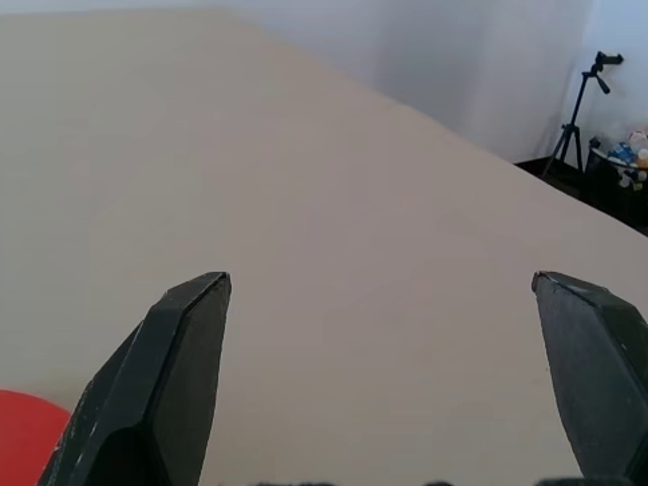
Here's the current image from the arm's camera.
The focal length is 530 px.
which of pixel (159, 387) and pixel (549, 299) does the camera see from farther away pixel (549, 299)
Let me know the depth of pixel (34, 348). 0.223 meters
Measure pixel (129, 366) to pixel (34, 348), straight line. 0.167 meters
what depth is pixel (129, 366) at 0.085 meters
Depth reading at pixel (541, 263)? 0.273 meters
